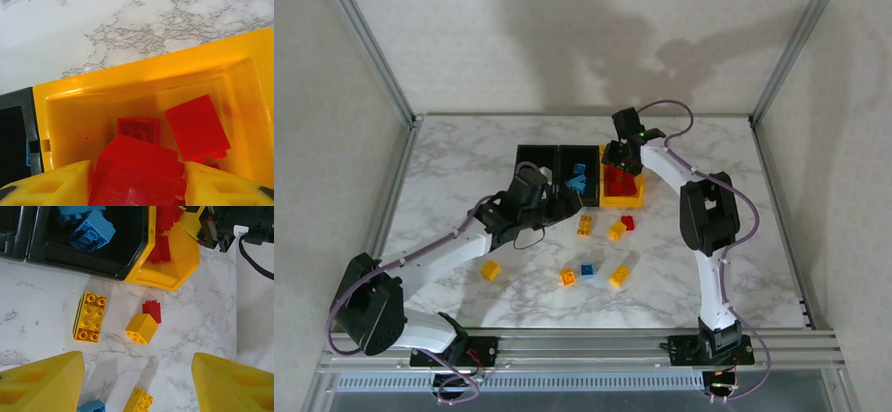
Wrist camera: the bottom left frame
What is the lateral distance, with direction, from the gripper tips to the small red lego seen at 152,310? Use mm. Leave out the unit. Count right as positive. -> 24
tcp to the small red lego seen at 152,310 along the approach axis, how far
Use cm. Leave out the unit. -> 18.7
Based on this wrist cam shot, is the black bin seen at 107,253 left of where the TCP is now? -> Yep
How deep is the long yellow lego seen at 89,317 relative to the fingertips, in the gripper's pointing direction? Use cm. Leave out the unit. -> 11.5
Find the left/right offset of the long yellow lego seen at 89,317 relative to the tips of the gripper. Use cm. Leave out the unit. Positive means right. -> -6.4
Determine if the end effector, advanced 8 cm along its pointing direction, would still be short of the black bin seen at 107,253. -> Yep
